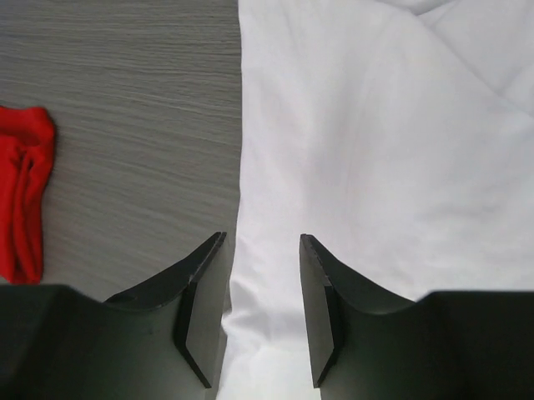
left/right shift for the white cloth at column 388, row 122: 8.9 cm right
depth to the white cloth: 23.6 cm
